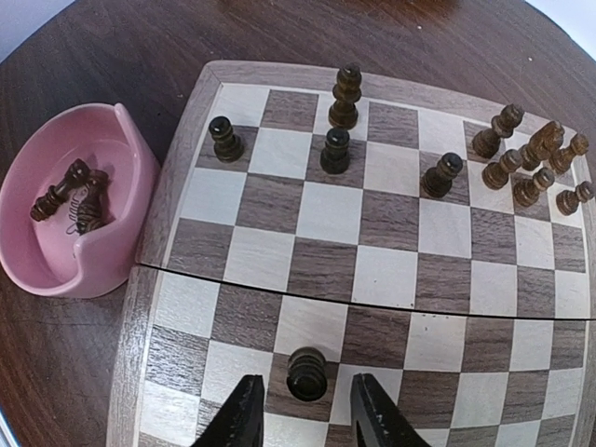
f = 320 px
which farther the point at [59, 208] vs the point at [185, 272]	The point at [59, 208]
estimated 3D distance, the board at [307, 214] to the point at [450, 56]	20.0 centimetres
the point at [450, 56] depth value	22.7 centimetres
further back: the point at [250, 434] or the board at [307, 214]	The board at [307, 214]
which nearer the point at [264, 113] vs the point at [161, 258]	The point at [161, 258]
